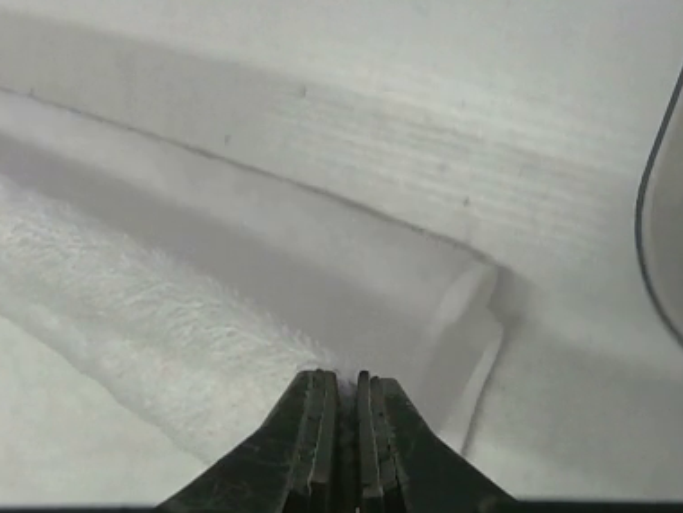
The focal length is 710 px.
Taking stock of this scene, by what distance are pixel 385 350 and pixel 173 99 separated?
0.470 ft

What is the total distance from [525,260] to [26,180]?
0.651 ft

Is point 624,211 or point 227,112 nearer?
point 624,211

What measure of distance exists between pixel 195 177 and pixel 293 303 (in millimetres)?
72

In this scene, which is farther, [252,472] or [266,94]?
[266,94]

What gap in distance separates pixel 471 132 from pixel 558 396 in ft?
0.332

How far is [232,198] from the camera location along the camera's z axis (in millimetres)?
290

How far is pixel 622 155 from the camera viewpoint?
24.2cm

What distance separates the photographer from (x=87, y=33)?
1.067 ft

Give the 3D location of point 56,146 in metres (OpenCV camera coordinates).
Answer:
(-0.127, -0.049, 0.318)

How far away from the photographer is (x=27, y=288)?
0.867 feet

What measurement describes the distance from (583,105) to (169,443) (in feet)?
0.732

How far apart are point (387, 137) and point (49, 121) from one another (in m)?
0.161

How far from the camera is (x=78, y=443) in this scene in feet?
1.105

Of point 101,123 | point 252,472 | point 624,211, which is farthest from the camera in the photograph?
point 101,123

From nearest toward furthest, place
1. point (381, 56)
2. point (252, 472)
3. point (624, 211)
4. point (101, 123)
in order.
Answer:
point (252, 472)
point (624, 211)
point (381, 56)
point (101, 123)

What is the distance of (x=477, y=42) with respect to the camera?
0.852 feet

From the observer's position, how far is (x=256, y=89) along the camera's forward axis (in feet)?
0.966

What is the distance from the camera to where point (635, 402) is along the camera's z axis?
243 millimetres

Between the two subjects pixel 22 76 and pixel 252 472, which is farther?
pixel 22 76

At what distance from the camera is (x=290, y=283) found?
27.4 cm

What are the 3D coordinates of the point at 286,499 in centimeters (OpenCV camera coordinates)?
(-0.6, 2.7, 7.7)

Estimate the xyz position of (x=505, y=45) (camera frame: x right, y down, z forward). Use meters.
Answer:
(0.059, -0.075, 0.256)
